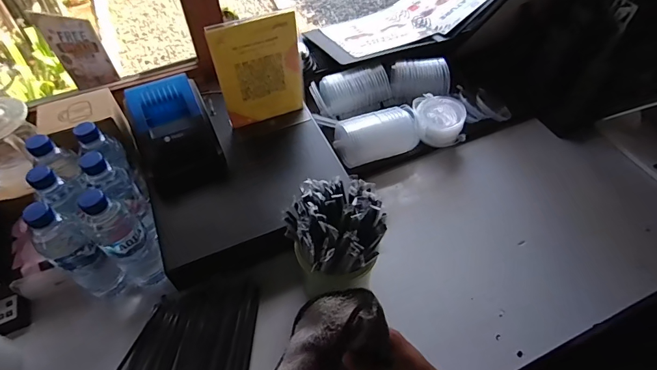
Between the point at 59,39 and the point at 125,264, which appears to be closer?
the point at 125,264

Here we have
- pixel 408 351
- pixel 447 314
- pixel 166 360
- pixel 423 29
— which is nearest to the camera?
pixel 408 351

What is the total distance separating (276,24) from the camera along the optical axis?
64.4 cm

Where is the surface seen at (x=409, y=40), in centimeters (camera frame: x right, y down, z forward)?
(18.8, -33.6, 91.8)

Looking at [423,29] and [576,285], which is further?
[423,29]

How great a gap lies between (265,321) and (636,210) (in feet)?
2.331

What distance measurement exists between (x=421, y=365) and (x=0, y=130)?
714 mm

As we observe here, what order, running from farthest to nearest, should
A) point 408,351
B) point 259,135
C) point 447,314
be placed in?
point 259,135 → point 447,314 → point 408,351

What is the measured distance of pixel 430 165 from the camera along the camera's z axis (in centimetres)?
83.4

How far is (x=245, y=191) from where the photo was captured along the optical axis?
0.750 metres

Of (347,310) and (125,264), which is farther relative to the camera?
(125,264)

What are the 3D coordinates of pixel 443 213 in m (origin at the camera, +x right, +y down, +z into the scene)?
(0.218, 0.055, 0.748)

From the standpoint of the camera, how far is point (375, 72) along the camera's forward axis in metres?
0.862

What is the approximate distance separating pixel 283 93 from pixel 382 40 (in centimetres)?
32.4

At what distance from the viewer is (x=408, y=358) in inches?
16.27

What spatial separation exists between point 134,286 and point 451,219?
569mm

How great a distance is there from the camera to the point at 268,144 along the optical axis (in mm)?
761

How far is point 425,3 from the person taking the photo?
105.0 centimetres

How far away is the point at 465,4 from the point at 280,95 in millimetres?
525

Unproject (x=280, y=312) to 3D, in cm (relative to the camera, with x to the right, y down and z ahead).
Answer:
(-7.9, 20.7, 64.3)

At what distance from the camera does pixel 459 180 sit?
31.50 inches

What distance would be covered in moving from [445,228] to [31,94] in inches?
84.56

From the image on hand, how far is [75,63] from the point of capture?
879 mm
